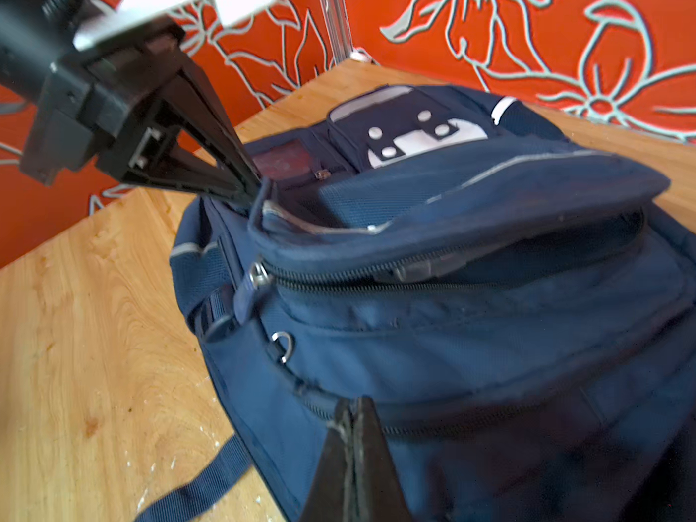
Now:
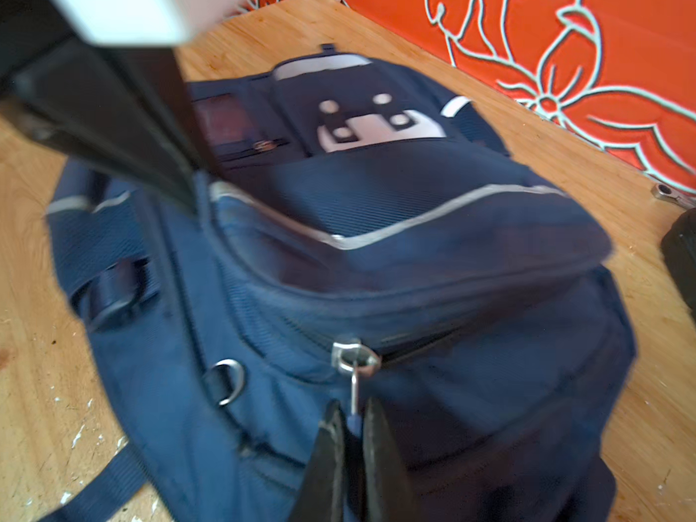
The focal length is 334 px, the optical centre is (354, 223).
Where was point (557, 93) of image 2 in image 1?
[609, 92]
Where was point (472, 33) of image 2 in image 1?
[500, 57]
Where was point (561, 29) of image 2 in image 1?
[594, 27]
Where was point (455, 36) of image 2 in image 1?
[483, 64]
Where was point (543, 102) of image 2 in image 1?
[594, 105]
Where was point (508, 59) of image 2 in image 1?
[544, 71]
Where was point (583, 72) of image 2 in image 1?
[633, 63]
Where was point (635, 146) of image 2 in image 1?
out of view
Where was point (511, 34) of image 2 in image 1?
[541, 46]
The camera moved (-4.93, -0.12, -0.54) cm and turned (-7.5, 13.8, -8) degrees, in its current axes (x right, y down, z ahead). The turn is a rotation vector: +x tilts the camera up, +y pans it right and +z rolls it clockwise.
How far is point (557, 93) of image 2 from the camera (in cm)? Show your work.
Same point in image 1: (609, 92)
Lens distortion: small, but non-square pixels can throw off triangulation
Depth by eye ≈ 46.0 cm
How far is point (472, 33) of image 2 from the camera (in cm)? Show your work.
Same point in image 1: (500, 57)
Lens distortion: small, but non-square pixels can throw off triangulation
Depth by eye ≈ 50.5 cm
